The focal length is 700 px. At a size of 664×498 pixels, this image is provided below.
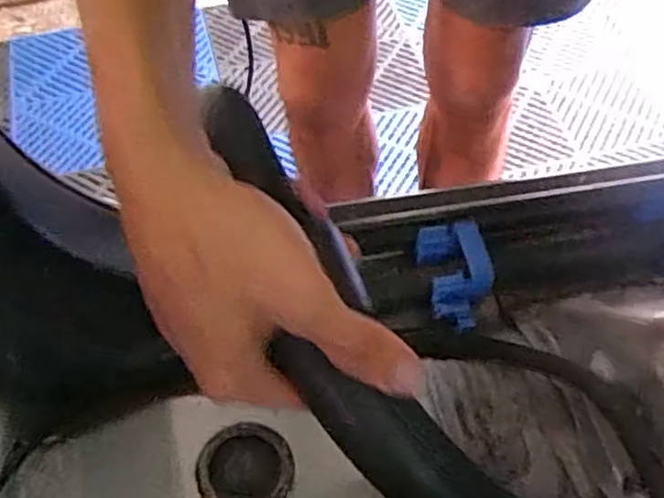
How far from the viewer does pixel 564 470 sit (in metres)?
0.401

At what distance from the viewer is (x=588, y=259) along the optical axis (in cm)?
50.7

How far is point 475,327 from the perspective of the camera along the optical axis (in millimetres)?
461

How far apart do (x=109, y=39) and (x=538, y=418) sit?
1.042 ft

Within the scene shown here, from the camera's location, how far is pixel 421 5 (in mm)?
1316

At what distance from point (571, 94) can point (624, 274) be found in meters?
0.938

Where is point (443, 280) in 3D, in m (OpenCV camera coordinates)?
(0.075, 0.021, 0.471)

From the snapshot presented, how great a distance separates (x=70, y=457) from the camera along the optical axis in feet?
1.228

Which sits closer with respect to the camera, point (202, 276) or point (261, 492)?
point (202, 276)

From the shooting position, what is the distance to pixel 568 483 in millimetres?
396

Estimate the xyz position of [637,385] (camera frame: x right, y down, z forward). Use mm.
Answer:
(165, 74, 379)

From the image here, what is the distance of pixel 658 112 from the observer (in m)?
1.336

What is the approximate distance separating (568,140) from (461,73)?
72.4 cm

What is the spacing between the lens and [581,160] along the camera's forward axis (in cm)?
126.7

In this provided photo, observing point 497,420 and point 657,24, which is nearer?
point 497,420

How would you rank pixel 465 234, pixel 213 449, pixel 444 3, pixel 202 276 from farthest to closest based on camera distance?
pixel 444 3 → pixel 465 234 → pixel 213 449 → pixel 202 276

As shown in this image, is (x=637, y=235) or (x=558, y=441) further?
(x=637, y=235)

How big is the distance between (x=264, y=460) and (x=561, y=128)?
3.525 ft

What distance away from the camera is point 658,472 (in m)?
0.350

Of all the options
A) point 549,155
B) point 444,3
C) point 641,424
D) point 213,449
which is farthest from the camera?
point 549,155

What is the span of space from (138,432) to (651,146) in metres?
1.167

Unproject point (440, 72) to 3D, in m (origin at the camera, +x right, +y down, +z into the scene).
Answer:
(0.100, -0.163, 0.651)

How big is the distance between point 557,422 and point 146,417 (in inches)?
9.55
